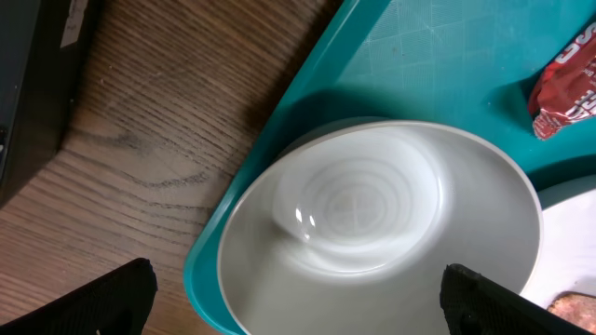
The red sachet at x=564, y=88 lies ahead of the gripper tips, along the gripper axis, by 51 millimetres.
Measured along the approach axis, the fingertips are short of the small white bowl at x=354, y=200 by 58 millimetres.
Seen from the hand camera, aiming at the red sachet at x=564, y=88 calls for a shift up.
